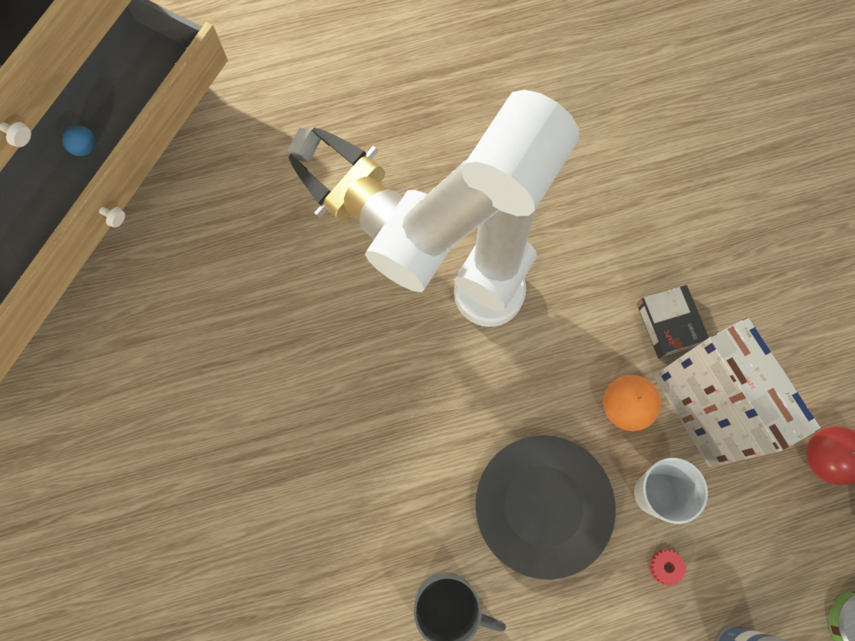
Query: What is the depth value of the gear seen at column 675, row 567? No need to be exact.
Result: about 41 inches
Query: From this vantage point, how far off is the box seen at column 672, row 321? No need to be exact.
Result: about 44 inches
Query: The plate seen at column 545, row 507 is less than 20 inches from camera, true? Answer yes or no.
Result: no
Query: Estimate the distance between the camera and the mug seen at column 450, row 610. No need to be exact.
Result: about 40 inches
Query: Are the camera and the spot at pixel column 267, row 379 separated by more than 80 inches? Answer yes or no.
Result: no
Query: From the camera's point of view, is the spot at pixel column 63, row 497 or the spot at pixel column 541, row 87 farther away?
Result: the spot at pixel column 541, row 87
